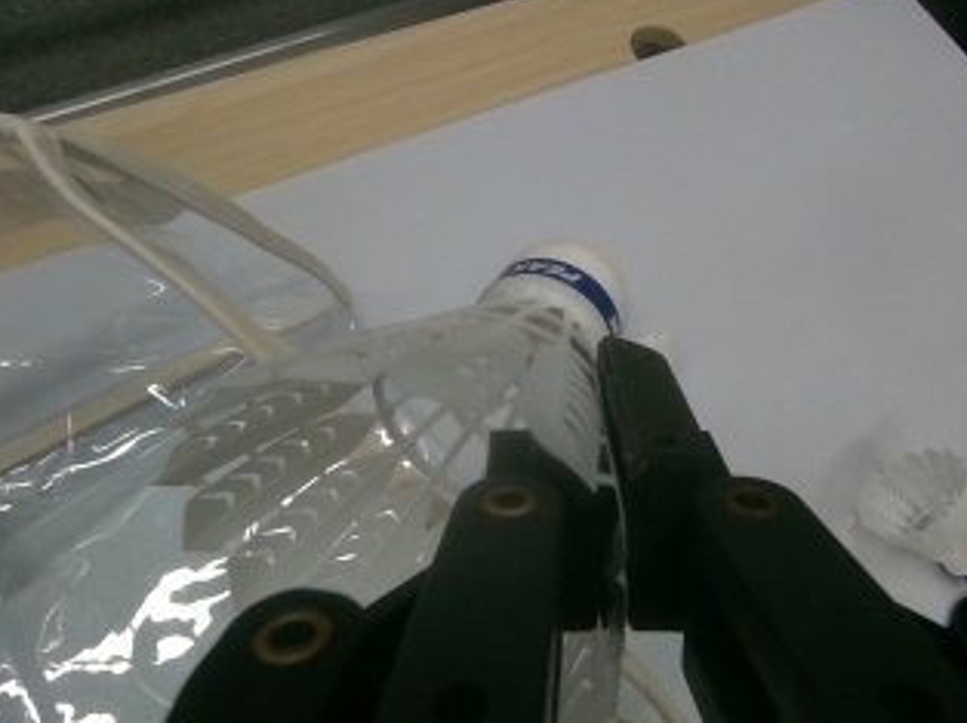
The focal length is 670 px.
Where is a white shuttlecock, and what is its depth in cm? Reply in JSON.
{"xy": [900, 512], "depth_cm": 39.5}
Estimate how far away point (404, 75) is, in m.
0.468
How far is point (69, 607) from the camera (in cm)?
29.8
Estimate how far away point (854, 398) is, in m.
0.419
